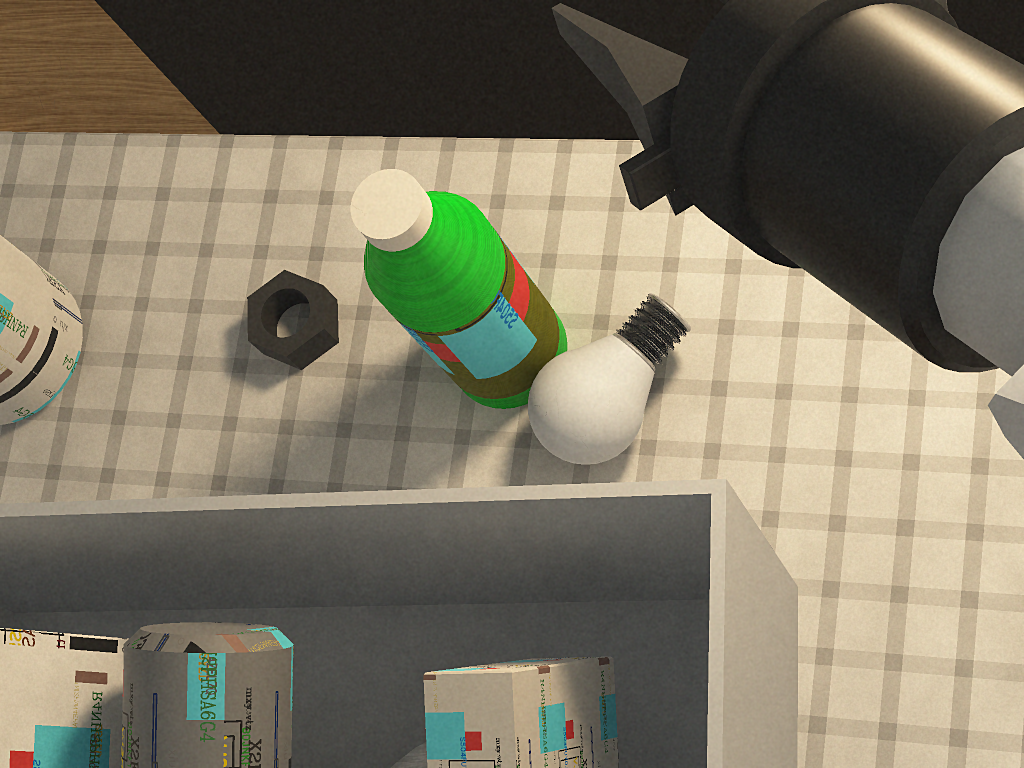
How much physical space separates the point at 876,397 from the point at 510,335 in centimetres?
16.5

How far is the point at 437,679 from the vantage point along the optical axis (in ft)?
2.69

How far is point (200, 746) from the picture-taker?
81.8 centimetres

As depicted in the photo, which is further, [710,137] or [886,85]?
[710,137]

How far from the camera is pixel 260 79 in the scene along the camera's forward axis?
170.8cm

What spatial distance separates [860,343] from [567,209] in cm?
15.7

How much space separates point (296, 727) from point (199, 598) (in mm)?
73

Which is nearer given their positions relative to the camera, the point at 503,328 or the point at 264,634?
the point at 264,634

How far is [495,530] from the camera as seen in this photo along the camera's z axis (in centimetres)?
86.6

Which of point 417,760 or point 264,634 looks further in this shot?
point 417,760

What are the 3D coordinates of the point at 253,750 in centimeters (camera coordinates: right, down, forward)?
(-9.6, 13.7, 82.5)

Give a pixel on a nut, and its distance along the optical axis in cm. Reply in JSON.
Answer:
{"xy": [274, 307], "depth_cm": 106.0}

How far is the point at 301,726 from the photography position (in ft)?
3.27

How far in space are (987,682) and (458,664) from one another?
0.23 meters

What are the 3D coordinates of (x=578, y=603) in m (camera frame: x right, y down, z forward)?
(0.029, 0.097, 0.979)

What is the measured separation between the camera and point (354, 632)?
1004 millimetres

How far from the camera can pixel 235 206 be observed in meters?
1.10

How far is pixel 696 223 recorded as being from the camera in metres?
1.02
